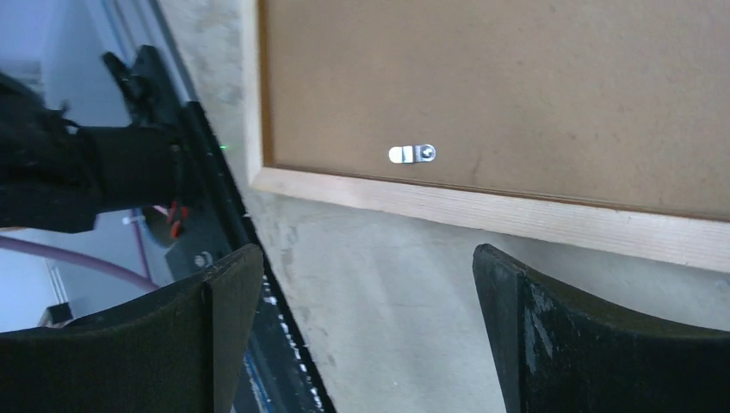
[request] How far forward, along the gripper's axis, is the metal clip from the tips of the jaws, in cm? Leave out the unit.
[reply] 5.4
[request] is the metal clip more right than the gripper fingers
[reply] yes
